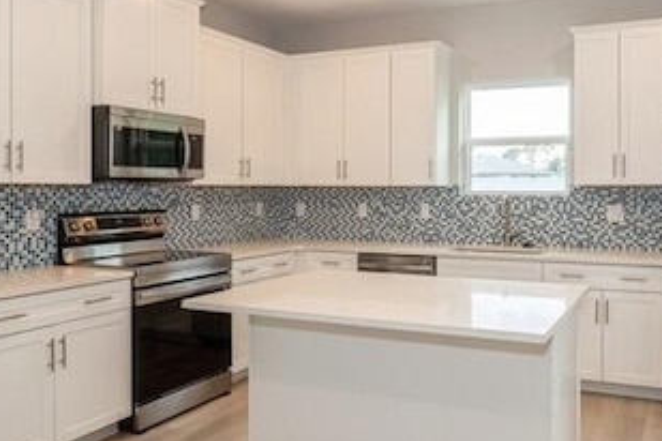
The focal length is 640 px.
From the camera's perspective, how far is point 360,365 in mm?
2665

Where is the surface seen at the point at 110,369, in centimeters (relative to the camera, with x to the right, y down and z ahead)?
(-112, 76, 357)

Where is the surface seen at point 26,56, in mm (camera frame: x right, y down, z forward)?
(-1487, -827, 3392)

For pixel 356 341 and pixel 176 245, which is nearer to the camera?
pixel 356 341

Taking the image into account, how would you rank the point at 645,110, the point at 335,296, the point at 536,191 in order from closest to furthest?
1. the point at 335,296
2. the point at 645,110
3. the point at 536,191

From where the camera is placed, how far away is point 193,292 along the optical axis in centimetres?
403

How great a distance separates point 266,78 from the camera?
5.12 metres

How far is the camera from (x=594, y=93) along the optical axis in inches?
162

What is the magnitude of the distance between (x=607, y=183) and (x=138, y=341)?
3065mm

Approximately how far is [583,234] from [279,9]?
3.01 m

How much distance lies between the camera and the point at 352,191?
549cm

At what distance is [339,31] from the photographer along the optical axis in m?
5.53

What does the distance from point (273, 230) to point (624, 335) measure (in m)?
3.14

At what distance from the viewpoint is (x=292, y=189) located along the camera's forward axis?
19.1ft

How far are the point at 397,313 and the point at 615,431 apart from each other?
1.94m

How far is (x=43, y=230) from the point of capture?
3878mm

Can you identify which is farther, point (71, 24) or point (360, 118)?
point (360, 118)

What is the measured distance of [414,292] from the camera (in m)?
2.76

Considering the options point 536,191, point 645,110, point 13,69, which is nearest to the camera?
point 13,69

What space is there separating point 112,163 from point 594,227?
3.20 metres

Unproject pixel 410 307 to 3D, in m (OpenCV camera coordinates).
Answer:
(0.31, 0.32, 2.41)

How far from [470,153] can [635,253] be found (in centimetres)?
152
